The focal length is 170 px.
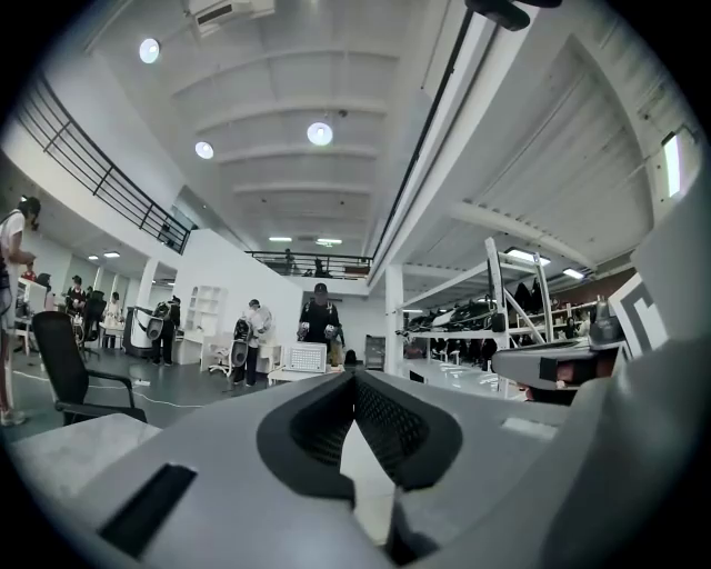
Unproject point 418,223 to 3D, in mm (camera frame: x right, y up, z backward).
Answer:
(765, 734, -1858)

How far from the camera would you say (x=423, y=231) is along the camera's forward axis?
1.987m

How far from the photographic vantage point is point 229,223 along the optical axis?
5.058 m

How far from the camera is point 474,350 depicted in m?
1.638

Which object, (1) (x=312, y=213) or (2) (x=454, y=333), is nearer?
(2) (x=454, y=333)

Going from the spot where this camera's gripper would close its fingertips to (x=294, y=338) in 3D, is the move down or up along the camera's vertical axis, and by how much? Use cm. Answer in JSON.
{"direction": "down", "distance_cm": 108.1}

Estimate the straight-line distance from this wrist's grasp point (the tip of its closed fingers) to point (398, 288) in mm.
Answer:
2973

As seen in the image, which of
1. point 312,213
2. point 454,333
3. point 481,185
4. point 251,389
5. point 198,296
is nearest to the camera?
point 454,333

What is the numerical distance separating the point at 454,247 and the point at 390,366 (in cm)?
232.8

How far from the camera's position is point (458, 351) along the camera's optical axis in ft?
6.267

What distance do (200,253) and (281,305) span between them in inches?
104.55

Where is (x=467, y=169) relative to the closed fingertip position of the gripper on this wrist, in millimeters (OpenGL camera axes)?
(922, 1008, -952)

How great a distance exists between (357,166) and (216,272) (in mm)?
4735

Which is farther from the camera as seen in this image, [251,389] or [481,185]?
[251,389]

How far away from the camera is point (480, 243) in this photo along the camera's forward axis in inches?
96.06

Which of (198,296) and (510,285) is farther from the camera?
(198,296)

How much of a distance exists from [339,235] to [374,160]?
304.3 centimetres

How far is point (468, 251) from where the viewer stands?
2732mm

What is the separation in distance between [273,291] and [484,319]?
380.2 centimetres

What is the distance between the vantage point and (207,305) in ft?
10.365

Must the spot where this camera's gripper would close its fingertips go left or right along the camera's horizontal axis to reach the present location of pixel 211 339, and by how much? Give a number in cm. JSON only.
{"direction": "left", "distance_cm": 309.3}

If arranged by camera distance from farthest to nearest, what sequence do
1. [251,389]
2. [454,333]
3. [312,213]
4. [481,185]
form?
[312,213], [251,389], [481,185], [454,333]

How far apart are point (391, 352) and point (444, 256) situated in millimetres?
2080

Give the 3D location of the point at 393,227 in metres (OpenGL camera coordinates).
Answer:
(0.617, 0.900, -2.469)

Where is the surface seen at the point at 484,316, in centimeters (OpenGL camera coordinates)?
(95.2, -22.1, -103.1)

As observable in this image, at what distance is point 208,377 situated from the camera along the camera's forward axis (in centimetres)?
233.8

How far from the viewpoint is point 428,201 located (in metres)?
1.520
